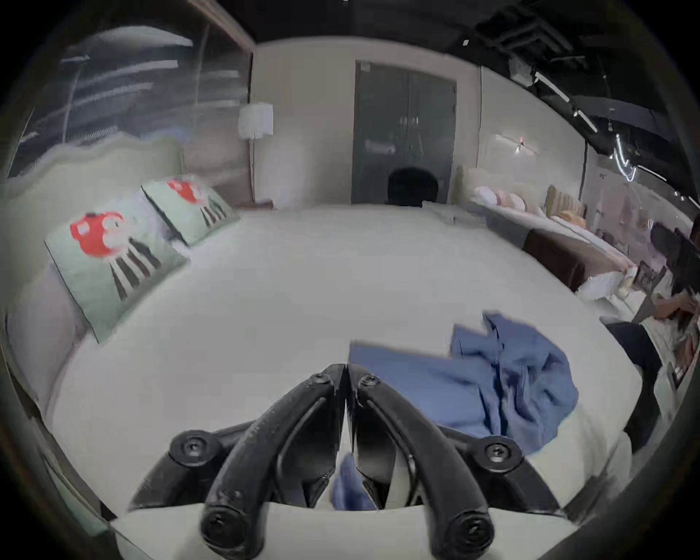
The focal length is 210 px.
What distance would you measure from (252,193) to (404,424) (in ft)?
9.564

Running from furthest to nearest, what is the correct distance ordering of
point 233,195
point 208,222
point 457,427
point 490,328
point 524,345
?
point 233,195 → point 208,222 → point 490,328 → point 524,345 → point 457,427

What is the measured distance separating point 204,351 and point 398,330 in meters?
0.350

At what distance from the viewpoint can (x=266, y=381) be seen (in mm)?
260

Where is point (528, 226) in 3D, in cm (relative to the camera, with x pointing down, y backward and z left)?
(-50.8, -145.2, -169.4)

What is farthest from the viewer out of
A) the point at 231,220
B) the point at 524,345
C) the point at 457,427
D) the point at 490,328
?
the point at 231,220

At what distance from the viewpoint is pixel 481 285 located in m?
0.499

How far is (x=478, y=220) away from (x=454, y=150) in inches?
85.80

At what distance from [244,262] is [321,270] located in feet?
0.812

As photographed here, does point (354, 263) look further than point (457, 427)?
Yes

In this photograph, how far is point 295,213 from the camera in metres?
1.064

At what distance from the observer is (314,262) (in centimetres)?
57.4

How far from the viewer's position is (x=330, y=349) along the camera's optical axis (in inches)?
12.63

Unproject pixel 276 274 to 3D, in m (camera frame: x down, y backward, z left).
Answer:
(-0.013, -0.516, 0.193)

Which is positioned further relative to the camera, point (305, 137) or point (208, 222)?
point (305, 137)

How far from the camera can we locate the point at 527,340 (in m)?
0.302

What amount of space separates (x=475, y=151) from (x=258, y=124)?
2.922 meters

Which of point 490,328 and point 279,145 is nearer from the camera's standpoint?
point 490,328

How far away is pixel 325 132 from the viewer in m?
2.194

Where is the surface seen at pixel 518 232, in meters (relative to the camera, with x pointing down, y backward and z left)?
(-0.461, -1.576, -1.650)

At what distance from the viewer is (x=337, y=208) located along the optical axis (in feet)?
3.796

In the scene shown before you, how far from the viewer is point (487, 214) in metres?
2.058

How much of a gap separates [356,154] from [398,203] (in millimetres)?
1138
